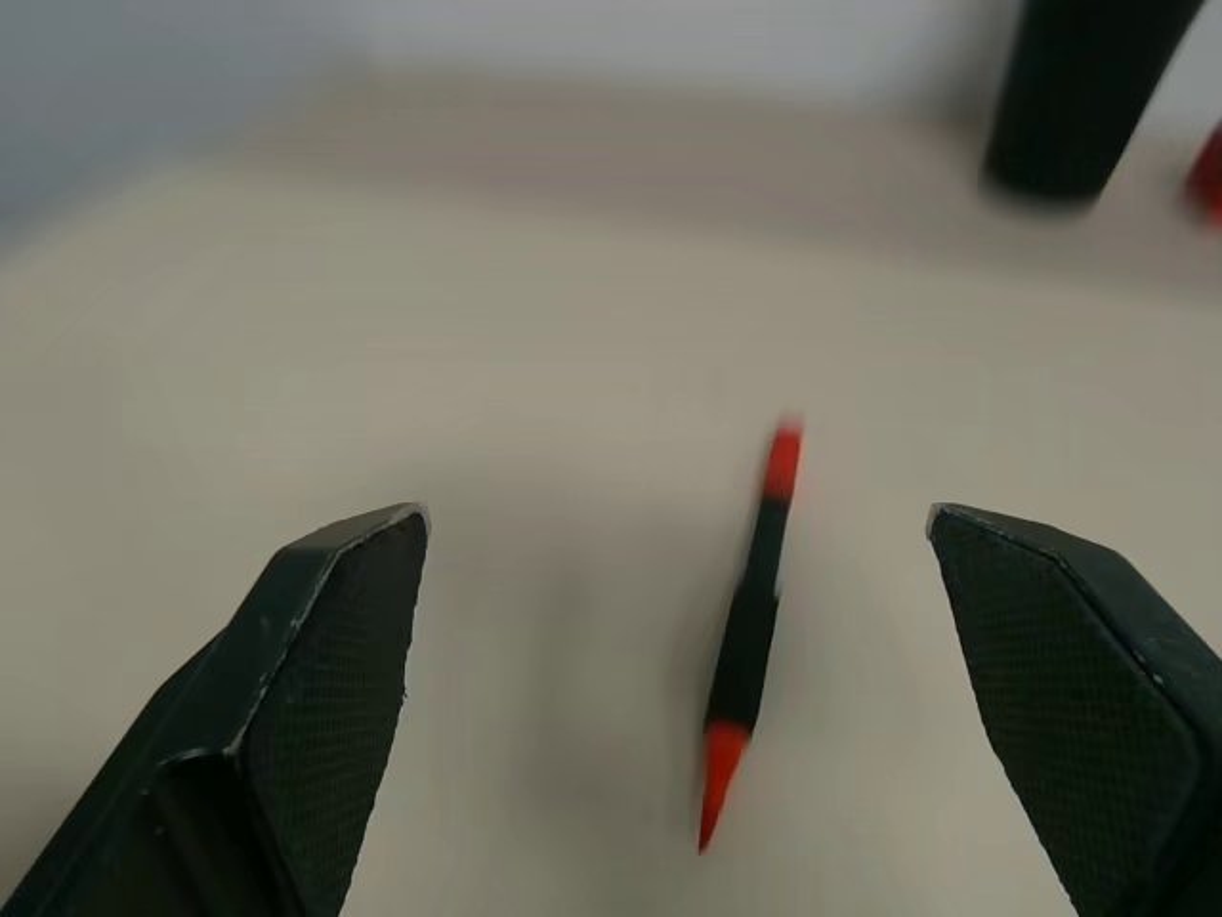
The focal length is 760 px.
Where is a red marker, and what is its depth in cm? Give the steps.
Pixel: (732, 715)
Endpoints: (724, 633), (771, 642)
Size in pixels = sqrt((771 - 724)**2 + (642 - 633)**2) = 48 px
True size ~ 1.2 cm
Distance = focal length * true size / size in pixels = 760 * 1.2 / 48 = 19.0 cm
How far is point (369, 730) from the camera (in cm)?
7.9
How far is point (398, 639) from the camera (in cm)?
9.1
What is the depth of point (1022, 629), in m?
0.080
